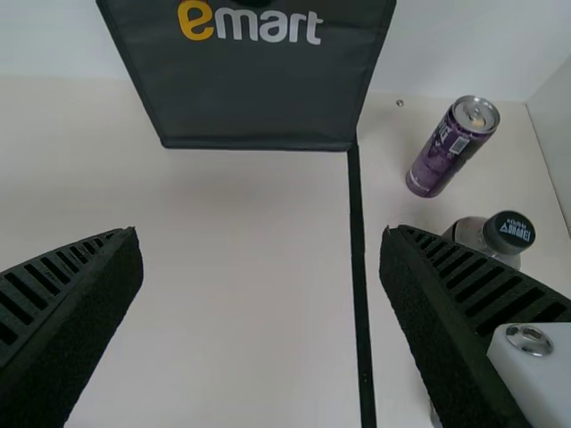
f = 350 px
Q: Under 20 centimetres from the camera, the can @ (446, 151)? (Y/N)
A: N
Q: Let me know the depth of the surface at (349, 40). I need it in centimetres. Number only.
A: 38.3
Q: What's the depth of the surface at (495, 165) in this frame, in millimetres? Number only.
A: 552
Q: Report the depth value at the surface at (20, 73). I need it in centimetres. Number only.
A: 58.9
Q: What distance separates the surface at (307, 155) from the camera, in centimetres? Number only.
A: 54.4
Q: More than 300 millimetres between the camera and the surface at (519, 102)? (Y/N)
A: Y
